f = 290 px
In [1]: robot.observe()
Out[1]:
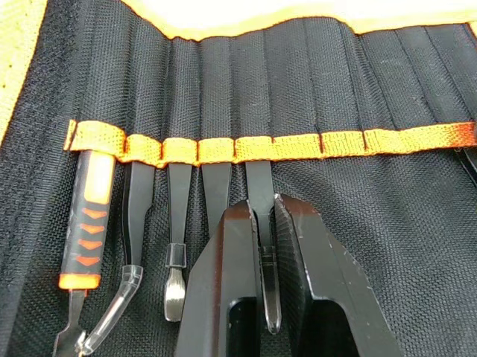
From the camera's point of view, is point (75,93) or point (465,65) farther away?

point (465,65)

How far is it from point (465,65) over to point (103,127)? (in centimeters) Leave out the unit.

14

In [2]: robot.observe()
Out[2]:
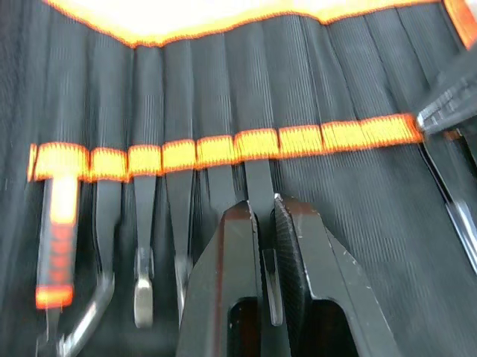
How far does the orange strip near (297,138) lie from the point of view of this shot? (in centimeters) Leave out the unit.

11

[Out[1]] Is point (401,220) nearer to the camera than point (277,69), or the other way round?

point (401,220)

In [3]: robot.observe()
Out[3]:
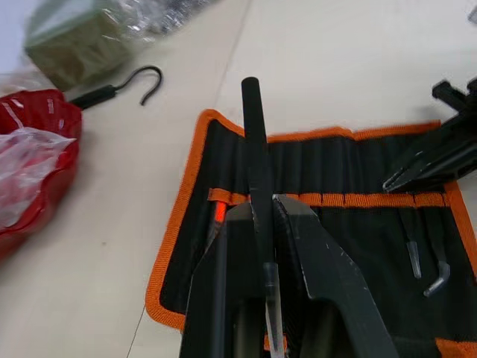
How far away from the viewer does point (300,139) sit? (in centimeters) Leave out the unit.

26

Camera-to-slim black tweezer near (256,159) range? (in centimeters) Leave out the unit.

10

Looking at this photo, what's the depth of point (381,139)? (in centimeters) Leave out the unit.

24

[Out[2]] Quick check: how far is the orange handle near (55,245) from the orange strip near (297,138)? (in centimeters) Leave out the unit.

9

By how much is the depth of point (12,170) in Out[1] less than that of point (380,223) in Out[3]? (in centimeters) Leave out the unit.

12

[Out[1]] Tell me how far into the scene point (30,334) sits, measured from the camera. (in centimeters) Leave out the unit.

7

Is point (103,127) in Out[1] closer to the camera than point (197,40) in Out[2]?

Yes.

